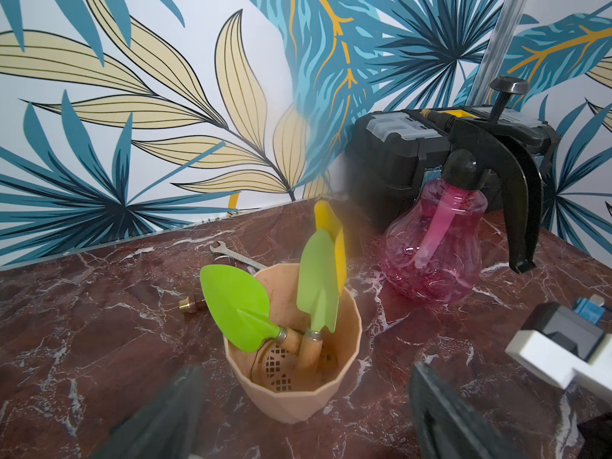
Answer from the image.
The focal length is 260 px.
Query: Were the brass fitting @ column 192, row 305 exchanged with an item placed at the very middle of the picture, in which direction, right or left, would the brass fitting @ column 192, row 305 be carried?
A: right
B: left
Result: A
Query: If a box is put right beside the yellow scoop @ column 330, row 223 on its right-hand side in the picture, is it horizontally closer to the brass fitting @ column 192, row 305 than the yellow scoop @ column 330, row 223 is?
A: yes
B: no
Result: B
